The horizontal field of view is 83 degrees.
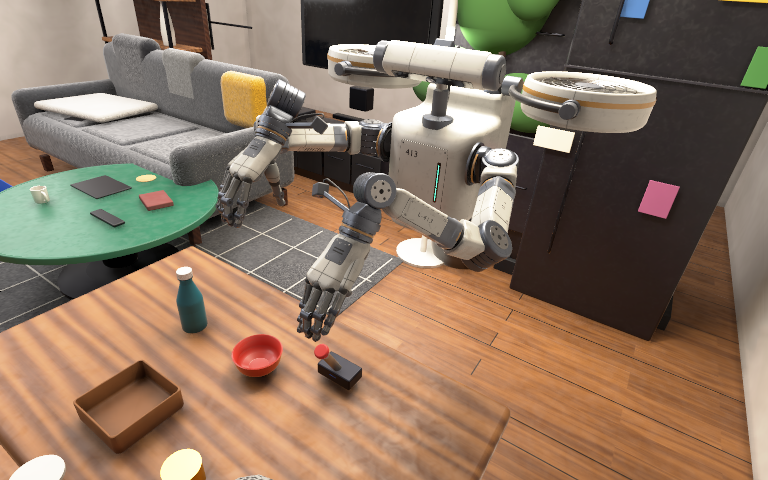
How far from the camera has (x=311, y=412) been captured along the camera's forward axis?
89.5cm

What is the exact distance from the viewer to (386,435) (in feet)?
2.820

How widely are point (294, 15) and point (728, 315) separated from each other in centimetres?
570.6

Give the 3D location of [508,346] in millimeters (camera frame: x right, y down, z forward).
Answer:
(636, 544, 2212)

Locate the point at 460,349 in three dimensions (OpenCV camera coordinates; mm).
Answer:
(384, 550, 2172)

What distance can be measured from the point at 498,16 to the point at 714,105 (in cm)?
100.0

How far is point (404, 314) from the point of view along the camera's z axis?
2381 mm

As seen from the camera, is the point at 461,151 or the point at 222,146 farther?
the point at 222,146

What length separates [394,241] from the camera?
3.070 meters

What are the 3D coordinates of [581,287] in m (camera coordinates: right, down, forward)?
(1.090, 0.262, 2.388)

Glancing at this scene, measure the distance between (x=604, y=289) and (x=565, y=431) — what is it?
0.862 m

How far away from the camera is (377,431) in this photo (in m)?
0.866

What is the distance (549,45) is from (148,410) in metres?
2.259

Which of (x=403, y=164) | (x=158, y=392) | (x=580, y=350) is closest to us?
(x=158, y=392)

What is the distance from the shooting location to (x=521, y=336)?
2.284 meters

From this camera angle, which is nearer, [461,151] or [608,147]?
[461,151]

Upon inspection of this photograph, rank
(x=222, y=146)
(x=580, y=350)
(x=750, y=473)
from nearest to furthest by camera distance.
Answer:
(x=750, y=473) → (x=580, y=350) → (x=222, y=146)

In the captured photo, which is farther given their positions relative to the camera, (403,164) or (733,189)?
(733,189)

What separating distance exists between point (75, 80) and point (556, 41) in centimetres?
498.9

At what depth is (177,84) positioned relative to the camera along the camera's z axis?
135.03 inches

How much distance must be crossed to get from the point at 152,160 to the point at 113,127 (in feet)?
2.588

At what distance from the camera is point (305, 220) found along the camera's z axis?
326.1 cm

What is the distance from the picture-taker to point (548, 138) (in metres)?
2.151
